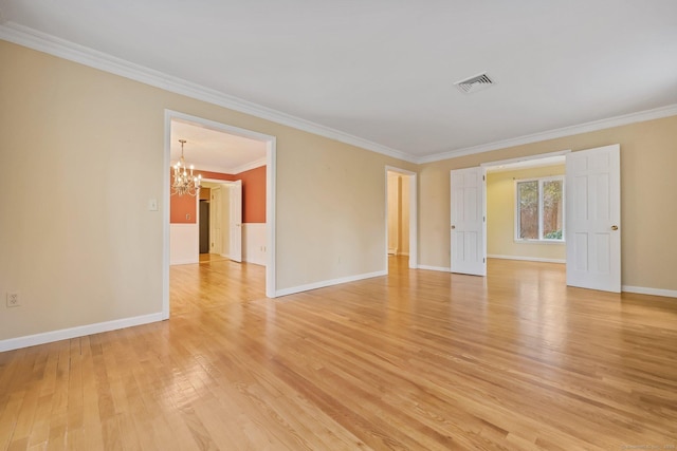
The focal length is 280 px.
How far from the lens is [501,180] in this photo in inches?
328

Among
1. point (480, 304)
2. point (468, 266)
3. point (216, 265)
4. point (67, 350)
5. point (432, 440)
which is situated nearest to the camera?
point (432, 440)

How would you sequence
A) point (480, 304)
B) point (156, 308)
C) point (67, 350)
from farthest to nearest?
point (480, 304)
point (156, 308)
point (67, 350)

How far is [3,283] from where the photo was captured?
7.41 feet

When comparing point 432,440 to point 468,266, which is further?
point 468,266

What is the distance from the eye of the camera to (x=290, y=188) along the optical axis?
165 inches

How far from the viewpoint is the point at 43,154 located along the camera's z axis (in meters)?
2.42

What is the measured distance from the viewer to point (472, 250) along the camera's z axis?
18.8 ft

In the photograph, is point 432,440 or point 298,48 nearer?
point 432,440

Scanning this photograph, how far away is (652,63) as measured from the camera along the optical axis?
281 cm

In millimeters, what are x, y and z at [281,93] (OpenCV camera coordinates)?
(-685, -1602, 3400)

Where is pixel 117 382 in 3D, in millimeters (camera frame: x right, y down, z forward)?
(-1416, 1012, 1802)

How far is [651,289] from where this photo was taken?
4.05 m

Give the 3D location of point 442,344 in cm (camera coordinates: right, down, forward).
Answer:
(88, 101, 238)

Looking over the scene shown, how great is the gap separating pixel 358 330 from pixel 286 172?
2482mm

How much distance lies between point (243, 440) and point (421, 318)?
7.24 ft

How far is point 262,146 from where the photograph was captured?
5699 mm

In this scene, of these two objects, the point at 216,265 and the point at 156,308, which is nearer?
the point at 156,308

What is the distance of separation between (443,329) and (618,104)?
3922mm

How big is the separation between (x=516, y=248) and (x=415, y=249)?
3.61m

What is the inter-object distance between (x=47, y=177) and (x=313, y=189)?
9.78 ft

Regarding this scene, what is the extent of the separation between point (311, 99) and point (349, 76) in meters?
0.72

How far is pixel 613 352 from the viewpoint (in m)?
2.22
